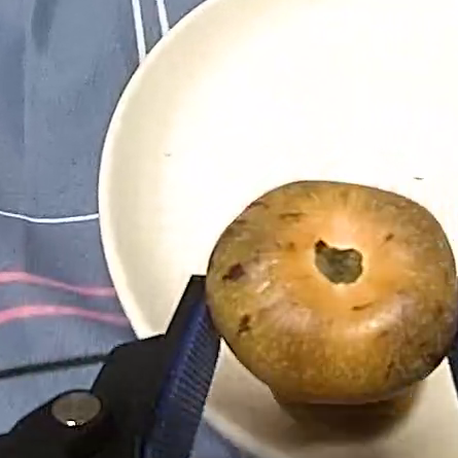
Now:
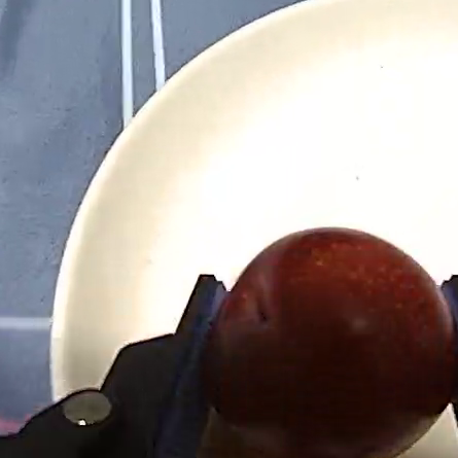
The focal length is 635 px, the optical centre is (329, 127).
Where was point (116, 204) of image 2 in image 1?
[144, 108]
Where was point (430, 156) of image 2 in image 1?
[386, 73]
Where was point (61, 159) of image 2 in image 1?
[93, 102]
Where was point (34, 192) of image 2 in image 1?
[73, 127]
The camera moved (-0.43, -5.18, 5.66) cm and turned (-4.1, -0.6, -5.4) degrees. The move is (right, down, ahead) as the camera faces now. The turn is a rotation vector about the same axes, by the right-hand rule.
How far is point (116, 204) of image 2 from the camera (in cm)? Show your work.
Same point in image 1: (144, 108)
Lens distortion: too large to triangulate
Depth ≈ 17.2 cm
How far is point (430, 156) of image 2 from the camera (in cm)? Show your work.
Same point in image 1: (386, 73)
Lens distortion: small
Without the rotation = (386, 73) rotated by (4.1, 0.6, 5.4) degrees = (400, 33)
Disparity in y = 33 - 156 = -123 px
Pixels from centre = 33 - 127 = -94 px
Depth = (focal length · move down - pixels from centre · move ahead) / disparity = (635 · (-5.18) - (-94) · 5.66) / (-123) = (-3289.3 - (-532.04)) / (-123) = -2757.26 / (-123) = 22.4 cm
